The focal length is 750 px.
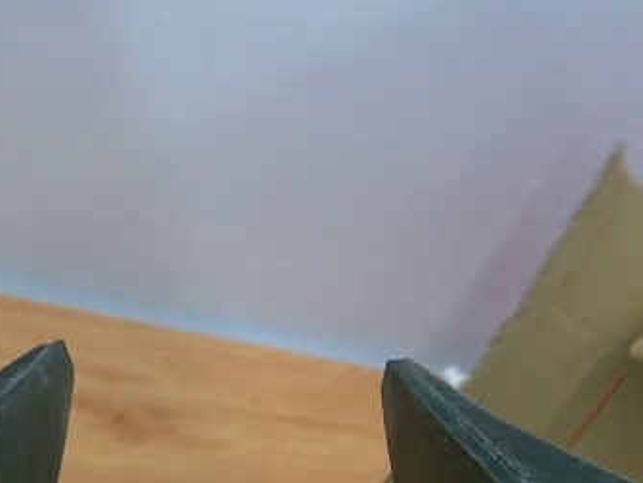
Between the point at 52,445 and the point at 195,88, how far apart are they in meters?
0.547

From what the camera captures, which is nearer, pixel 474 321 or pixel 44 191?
pixel 44 191

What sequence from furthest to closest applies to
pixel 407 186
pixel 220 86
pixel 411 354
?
1. pixel 411 354
2. pixel 407 186
3. pixel 220 86

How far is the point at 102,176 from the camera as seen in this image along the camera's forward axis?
25.76 inches

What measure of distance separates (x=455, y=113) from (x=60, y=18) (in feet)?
1.226

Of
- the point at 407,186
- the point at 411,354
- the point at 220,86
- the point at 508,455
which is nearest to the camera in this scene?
the point at 508,455

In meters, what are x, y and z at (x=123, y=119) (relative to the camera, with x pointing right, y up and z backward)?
(-0.174, 0.106, -0.639)

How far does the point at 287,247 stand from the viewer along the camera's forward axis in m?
0.746

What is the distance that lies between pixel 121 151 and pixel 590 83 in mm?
461

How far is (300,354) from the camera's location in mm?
782

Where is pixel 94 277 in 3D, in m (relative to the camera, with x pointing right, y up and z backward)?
(-0.218, -0.035, -0.693)

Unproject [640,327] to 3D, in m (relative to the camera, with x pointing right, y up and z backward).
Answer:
(0.115, -0.032, -0.287)

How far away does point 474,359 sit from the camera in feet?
2.909

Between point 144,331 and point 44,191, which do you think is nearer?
point 44,191

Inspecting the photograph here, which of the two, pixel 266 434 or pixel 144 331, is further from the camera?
pixel 144 331

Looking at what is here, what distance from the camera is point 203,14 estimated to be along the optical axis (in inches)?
24.58

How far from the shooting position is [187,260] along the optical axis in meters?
0.718

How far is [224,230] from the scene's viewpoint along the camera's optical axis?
2.347 feet

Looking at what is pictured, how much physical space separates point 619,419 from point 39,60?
1.659ft

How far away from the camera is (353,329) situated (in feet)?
2.672

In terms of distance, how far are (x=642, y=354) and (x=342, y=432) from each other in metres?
0.432

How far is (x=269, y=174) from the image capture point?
2.318 feet

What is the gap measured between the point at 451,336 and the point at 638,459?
0.556 m
